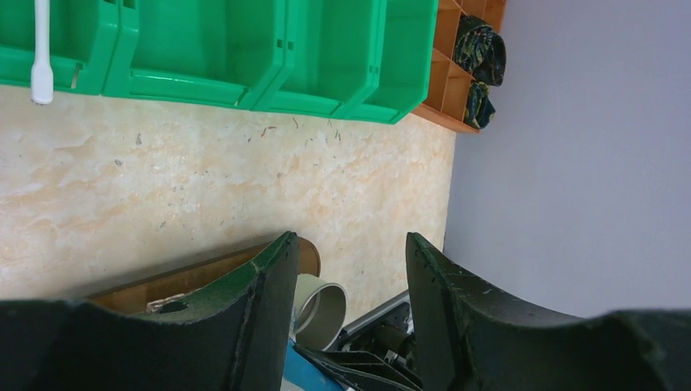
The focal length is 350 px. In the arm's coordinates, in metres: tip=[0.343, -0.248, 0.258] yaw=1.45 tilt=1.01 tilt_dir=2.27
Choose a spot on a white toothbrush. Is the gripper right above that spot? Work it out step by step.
White toothbrush: at (41, 72)
Spot straight below the gripper: (150, 179)
Offset right in the image ~ -0.070 m
Offset up in the image ~ 0.079 m
Image right, in the arm's axes = (cos(yaw), sin(yaw)) = (cos(1.45), sin(1.45)) = (0.121, 0.993)
Image up, in the arm's axes = (-sin(yaw), cos(yaw)) = (-0.993, 0.121)
Move = offset right * image right + offset up * image up = -0.070 * (0.121, 0.993) + 0.079 * (-0.993, 0.121) = (-0.087, -0.060) m
Target = tip + move = (0.343, -0.248) + (-0.087, -0.060) = (0.256, -0.308) m
Length of the move = sqrt((-0.087)**2 + (-0.060)**2) = 0.106 m
Lined up (within 0.02 m)? 0.106 >= 0.02, so no
